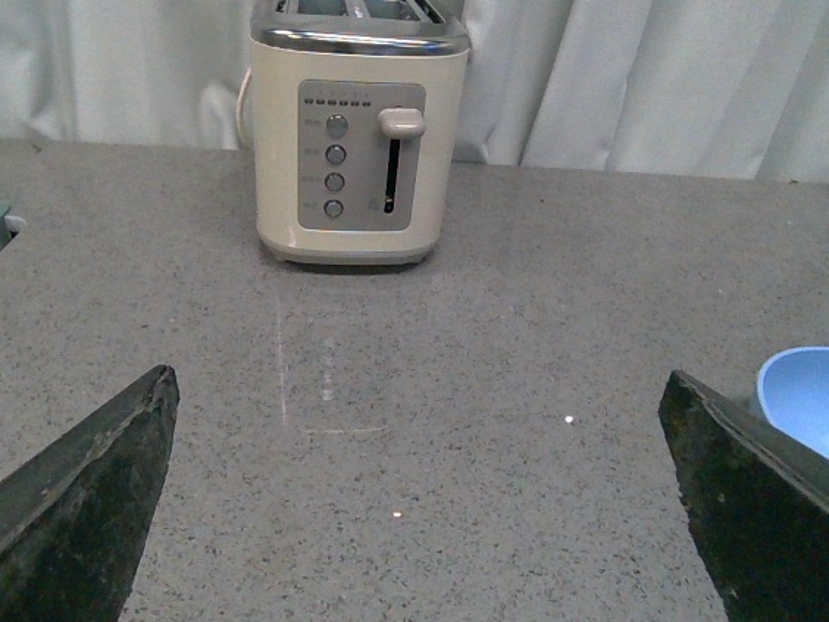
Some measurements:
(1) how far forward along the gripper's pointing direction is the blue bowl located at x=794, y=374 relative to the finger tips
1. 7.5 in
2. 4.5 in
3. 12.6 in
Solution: 1
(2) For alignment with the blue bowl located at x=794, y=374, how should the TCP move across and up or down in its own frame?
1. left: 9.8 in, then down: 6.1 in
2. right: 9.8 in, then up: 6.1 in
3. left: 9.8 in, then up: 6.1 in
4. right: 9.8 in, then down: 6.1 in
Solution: 4
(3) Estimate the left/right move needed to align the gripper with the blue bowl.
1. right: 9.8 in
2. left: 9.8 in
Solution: 1
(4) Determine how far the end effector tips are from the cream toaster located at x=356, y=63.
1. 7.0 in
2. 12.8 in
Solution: 2
